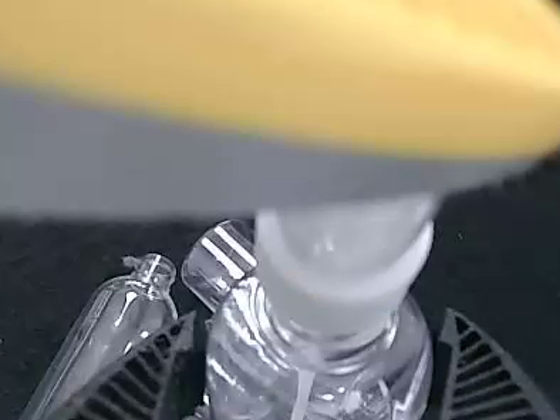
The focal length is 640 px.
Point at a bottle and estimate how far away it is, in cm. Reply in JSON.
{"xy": [320, 359], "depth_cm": 10.5}
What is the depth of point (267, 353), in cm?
10.9
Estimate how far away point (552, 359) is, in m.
0.302
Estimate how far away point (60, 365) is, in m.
0.244
